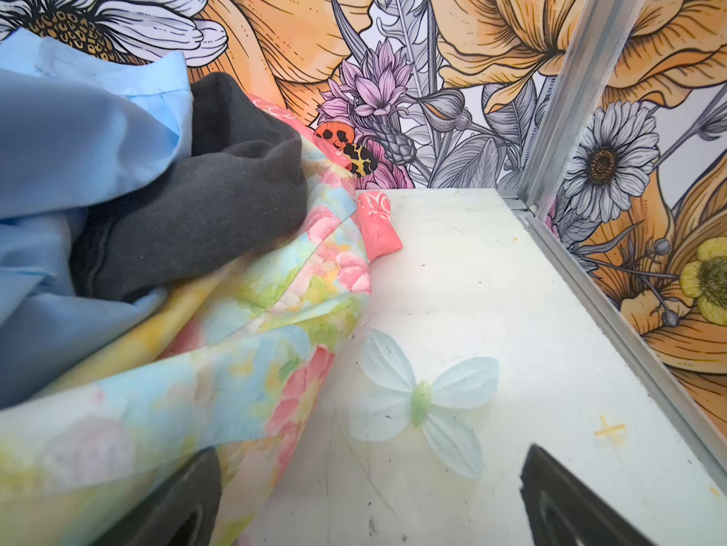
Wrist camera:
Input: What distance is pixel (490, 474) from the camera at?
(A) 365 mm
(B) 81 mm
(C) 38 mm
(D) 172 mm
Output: (D) 172 mm
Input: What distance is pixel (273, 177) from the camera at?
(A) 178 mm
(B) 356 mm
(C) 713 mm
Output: (A) 178 mm
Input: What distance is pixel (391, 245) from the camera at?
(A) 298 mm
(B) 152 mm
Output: (A) 298 mm
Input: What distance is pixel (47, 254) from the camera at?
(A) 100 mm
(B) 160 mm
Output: (A) 100 mm
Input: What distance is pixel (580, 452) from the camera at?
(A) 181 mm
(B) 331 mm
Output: (A) 181 mm
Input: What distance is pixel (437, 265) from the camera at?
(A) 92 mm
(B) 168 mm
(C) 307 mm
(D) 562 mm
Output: (C) 307 mm
